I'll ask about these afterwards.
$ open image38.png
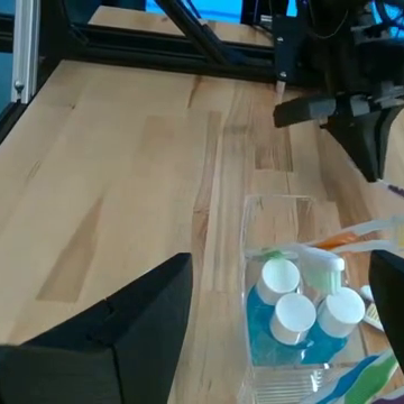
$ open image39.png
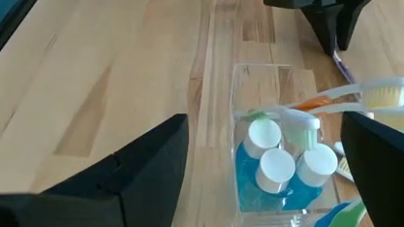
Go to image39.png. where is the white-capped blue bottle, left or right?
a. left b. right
b
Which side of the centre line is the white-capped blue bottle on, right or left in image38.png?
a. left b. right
b
